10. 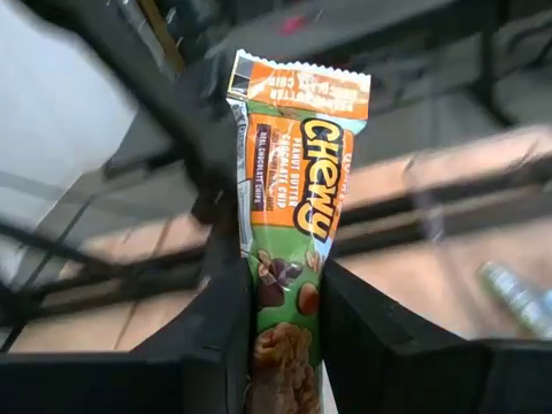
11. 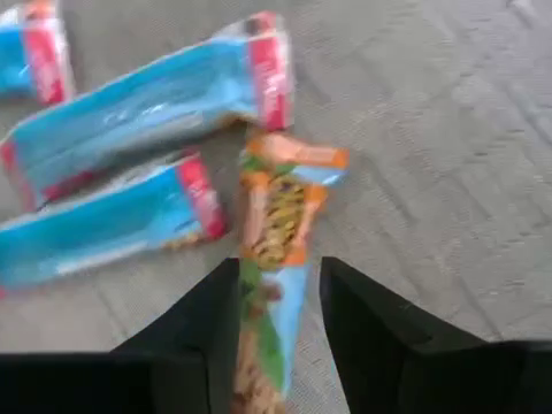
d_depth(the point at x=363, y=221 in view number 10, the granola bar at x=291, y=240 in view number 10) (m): 0.37
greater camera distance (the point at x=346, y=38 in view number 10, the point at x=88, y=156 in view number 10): point at x=88, y=156 in view number 10
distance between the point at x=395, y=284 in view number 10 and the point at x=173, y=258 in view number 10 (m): 0.29
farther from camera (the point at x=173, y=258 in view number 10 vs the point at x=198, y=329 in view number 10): point at x=173, y=258 in view number 10
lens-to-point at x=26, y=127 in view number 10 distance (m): 2.87
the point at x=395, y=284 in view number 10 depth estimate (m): 0.39
